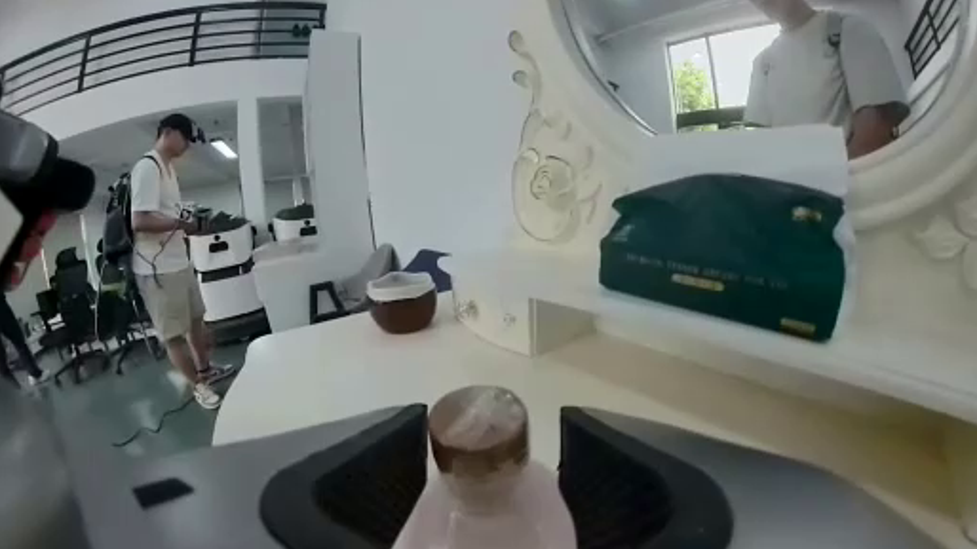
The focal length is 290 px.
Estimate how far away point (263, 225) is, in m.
2.456
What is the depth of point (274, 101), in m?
2.375
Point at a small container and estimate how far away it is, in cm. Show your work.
Pixel: (403, 301)
Endpoints: (369, 302), (436, 302)
Span in pixels = 436 − 369 = 67 px
Real span ≈ 8.7 cm
Depth = focal length × real span / span in pixels = 290 × 8.7 / 67 = 37.7 cm
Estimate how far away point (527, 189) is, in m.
0.387
